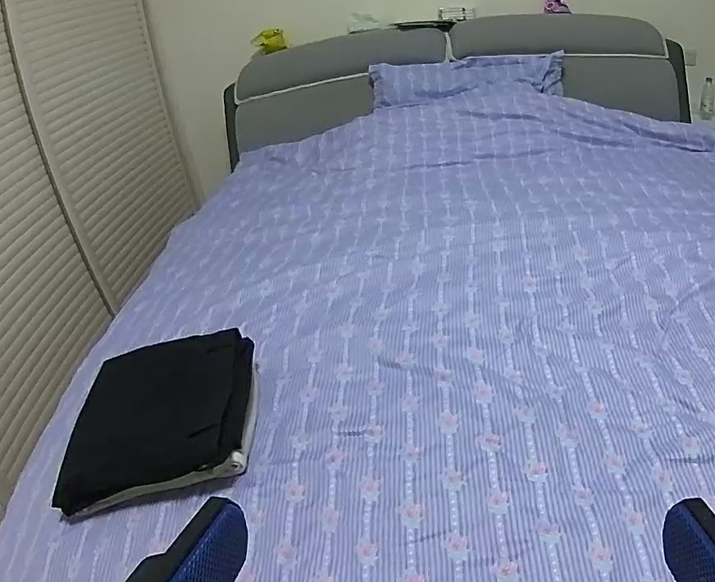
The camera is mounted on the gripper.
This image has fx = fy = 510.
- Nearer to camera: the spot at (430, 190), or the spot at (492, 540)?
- the spot at (492, 540)
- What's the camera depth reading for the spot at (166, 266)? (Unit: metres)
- 1.30 m
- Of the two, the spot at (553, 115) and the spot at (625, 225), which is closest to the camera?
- the spot at (625, 225)
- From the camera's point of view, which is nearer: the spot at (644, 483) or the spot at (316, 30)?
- the spot at (644, 483)
